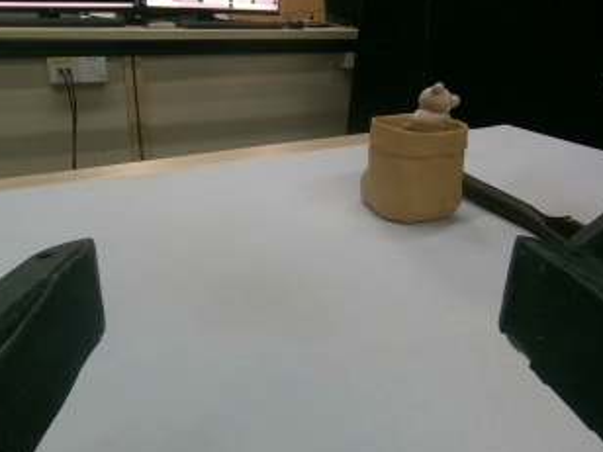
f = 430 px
how far between the tan cup at (414, 169) and the surface at (519, 306)
A rough figure will do. 26 cm
Can you measure the surface at (143, 22) to the surface at (543, 402)? A rough figure will do. 167 cm
Has the surface at (519, 306) got more than 5.4 cm of space between it and the camera? Yes
how far away is the tan cup at (414, 169) from the camera in this shot
A rough figure will do. 34 cm
How far off is the surface at (500, 269) from whoever took this picture? A rough figure will do. 31 cm
